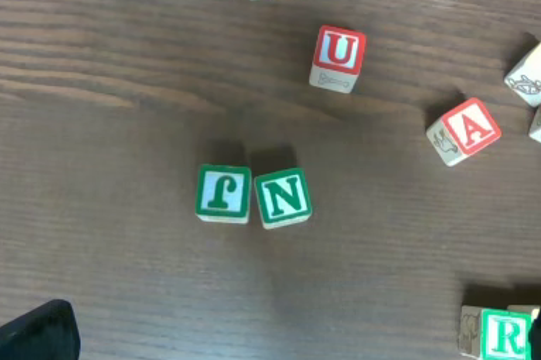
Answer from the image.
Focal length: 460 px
Tell me the sideways distance I'd have to cover to line up with the green-lettered cube at 226,181. Use cm. Round it.
left 4
How far left or right should I steer the arm to line up with the red-lettered cube at 464,130? Use cm. Round it.
right 10
i need the depth for the green-lettered cube at 226,181
Use cm. Round it.
27
